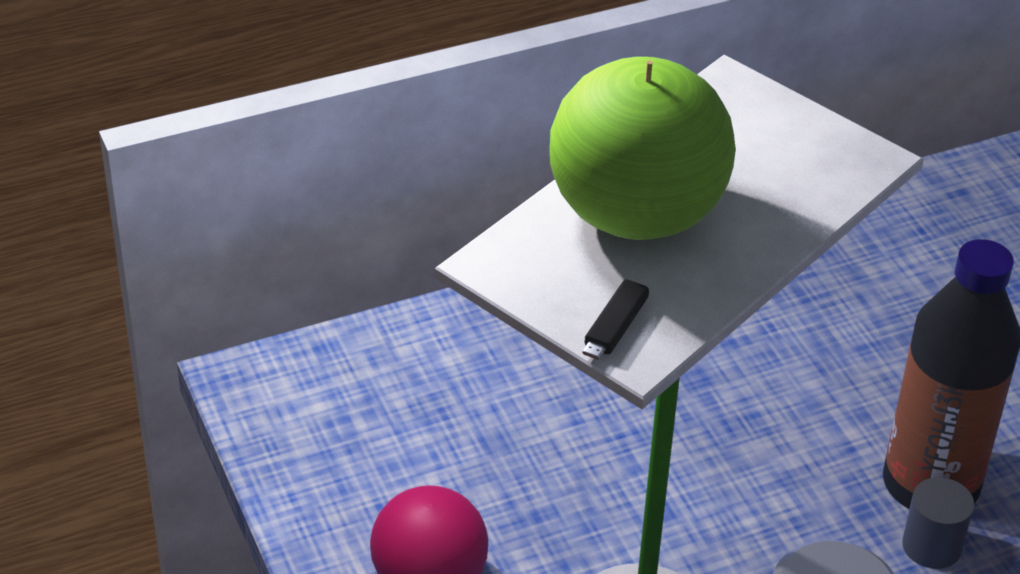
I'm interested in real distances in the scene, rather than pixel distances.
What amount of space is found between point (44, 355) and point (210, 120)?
1.021 metres

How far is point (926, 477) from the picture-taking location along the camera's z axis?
1246mm

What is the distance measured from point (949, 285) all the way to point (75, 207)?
1.493 m

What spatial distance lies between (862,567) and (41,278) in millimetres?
1488

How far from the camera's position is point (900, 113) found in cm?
159.7

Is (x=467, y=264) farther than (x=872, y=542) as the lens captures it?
No

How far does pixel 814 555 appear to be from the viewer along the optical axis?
108.6 centimetres

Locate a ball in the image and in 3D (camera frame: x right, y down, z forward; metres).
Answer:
(429, 534), at (-0.044, 0.136, 1.166)

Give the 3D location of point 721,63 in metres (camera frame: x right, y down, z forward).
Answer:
(0.106, -0.112, 1.066)

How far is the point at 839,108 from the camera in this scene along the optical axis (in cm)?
156.6

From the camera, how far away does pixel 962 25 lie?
1.560 meters

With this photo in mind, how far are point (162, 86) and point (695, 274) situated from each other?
1778 millimetres

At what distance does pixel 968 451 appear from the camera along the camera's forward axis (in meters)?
1.228

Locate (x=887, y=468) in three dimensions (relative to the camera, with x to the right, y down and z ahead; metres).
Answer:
(0.226, 0.109, 1.275)

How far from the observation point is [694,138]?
0.920 m

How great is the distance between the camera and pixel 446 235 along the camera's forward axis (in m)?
1.487

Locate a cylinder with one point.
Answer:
(938, 523)

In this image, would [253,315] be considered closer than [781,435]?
No
